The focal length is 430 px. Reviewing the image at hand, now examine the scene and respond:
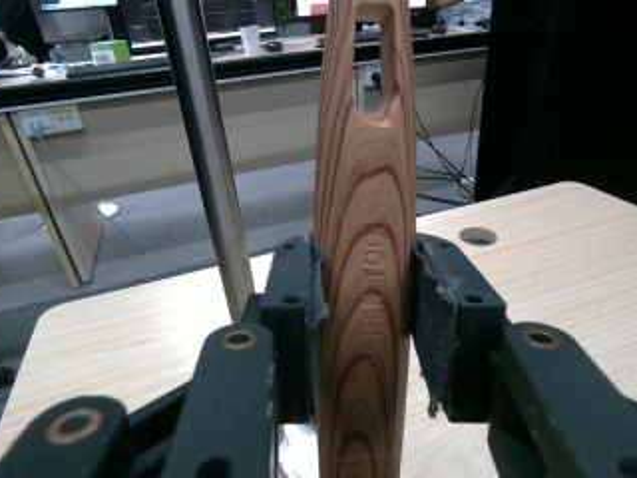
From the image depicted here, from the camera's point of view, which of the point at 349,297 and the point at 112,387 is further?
the point at 112,387

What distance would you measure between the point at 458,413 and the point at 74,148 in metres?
1.637

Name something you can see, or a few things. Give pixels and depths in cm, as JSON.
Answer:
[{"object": "wooden utensil handle", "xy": [365, 247], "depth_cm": 9.6}, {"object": "pole", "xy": [206, 150], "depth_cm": 19.0}]

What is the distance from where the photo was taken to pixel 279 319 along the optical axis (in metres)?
0.077

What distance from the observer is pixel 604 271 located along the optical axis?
18.93 inches

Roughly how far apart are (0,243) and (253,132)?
1.350 meters

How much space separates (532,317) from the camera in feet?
1.415

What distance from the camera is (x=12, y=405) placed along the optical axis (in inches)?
15.20

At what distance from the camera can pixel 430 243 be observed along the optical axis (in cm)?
10.5

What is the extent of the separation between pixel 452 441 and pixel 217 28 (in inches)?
70.49

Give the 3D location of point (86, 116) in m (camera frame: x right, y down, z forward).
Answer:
(-0.751, -0.397, 1.410)

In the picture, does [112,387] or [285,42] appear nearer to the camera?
[112,387]

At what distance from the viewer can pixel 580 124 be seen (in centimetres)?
128.1

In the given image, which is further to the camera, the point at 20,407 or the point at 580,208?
the point at 580,208

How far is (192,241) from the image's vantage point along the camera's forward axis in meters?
1.876

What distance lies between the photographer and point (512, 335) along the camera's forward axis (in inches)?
2.84

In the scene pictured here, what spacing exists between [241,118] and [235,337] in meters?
1.554

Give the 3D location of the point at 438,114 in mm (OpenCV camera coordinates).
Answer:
(485, -501, 1725)
